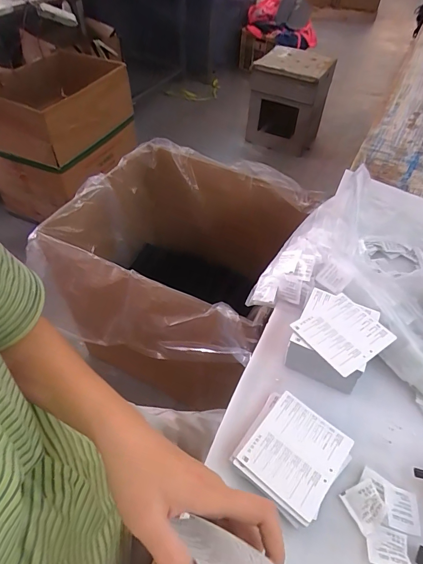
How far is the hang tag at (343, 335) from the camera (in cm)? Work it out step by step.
Edge pixels: (307, 315), (363, 371)
True size ≈ 9.9 cm
Size in the image = √((363 - 307)² + (371 - 315)²) = 79 px
Focal length ≈ 360 px
Distance = focal length · true size / size in the image = 360 · 9.9 / 79 = 45.1 cm
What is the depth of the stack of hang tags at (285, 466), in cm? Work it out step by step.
Edge pixels: (248, 430), (328, 491)
True size ≈ 11.1 cm
Size in the image = √((328 - 248)² + (491 - 430)²) = 101 px
Distance = focal length · true size / size in the image = 360 · 11.1 / 101 = 39.6 cm
